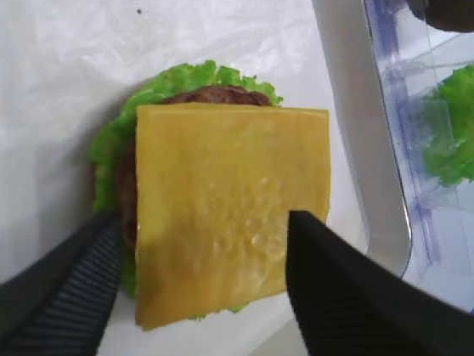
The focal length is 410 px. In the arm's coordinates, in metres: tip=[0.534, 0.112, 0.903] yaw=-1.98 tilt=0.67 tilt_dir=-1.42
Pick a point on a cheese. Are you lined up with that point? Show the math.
Cheese: at (223, 170)
Where the gripper would land if lowered straight down: (155, 220)
Gap right in the image: about 0.028 m
Gap up in the image: about 0.016 m
Image right, in the arm's axes = (cos(yaw), sin(yaw)) = (cos(-1.98), sin(-1.98)) = (-0.398, -0.917)
Image up, in the arm's axes = (-sin(yaw), cos(yaw)) = (0.917, -0.398)
Move = gap right * image right + gap up * image up = 0.028 * (-0.398, -0.917) + 0.016 * (0.917, -0.398) = (0.004, -0.032) m
Target = tip + move = (0.534, 0.112) + (0.004, -0.032) = (0.538, 0.080) m
Distance to move = sqrt(0.004^2 + (-0.032)^2) = 0.032 m
Lined up (within 0.02 m)? 0.032 >= 0.02, so no
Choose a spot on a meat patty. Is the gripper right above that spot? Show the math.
Meat patty: at (228, 95)
Where the gripper would land if lowered straight down: (155, 220)
Gap right in the image: about 0.032 m
Gap up in the image: about 0.046 m
Image right, in the arm's axes = (cos(yaw), sin(yaw)) = (cos(-1.98), sin(-1.98)) = (-0.398, -0.917)
Image up, in the arm's axes = (-sin(yaw), cos(yaw)) = (0.917, -0.398)
Move = gap right * image right + gap up * image up = 0.032 * (-0.398, -0.917) + 0.046 * (0.917, -0.398) = (0.029, -0.048) m
Target = tip + move = (0.534, 0.112) + (0.029, -0.048) = (0.563, 0.064) m
Distance to move = sqrt(0.029^2 + (-0.048)^2) = 0.056 m
Lined up (within 0.02 m)? 0.056 >= 0.02, so no
